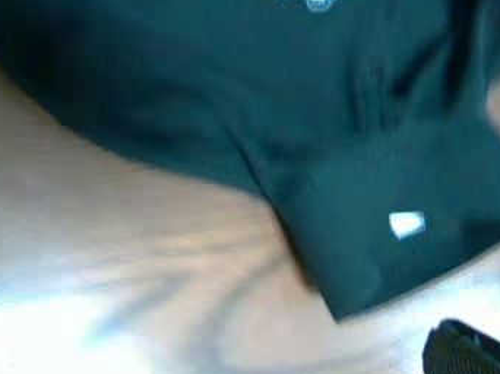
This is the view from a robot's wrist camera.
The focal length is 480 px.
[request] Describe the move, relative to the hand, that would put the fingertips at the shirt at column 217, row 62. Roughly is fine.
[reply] Right by 1 centimetre, up by 2 centimetres, forward by 18 centimetres
